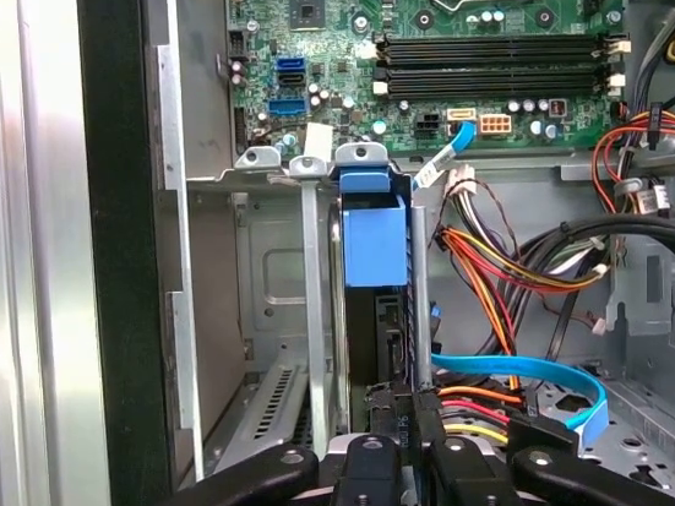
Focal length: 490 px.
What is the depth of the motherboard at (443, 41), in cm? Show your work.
Real size ≈ 24.0 cm
Edges: (229, 41), (625, 41)
Apparent size = 625 - 229 = 396 px
Depth = focal length × real size / apparent size = 490 × 24.0 / 396 = 29.7 cm
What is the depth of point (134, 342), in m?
0.148
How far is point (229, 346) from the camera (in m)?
0.281
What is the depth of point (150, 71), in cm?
14.8
